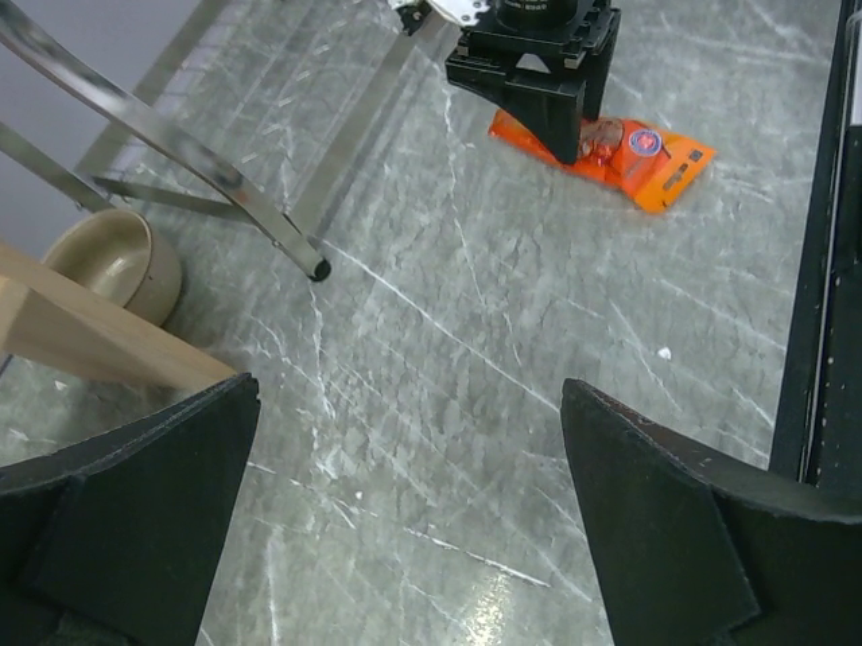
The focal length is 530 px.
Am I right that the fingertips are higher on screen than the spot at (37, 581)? yes
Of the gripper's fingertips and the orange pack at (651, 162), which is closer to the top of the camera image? the orange pack at (651, 162)
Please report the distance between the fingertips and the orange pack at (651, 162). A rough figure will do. 348 millimetres
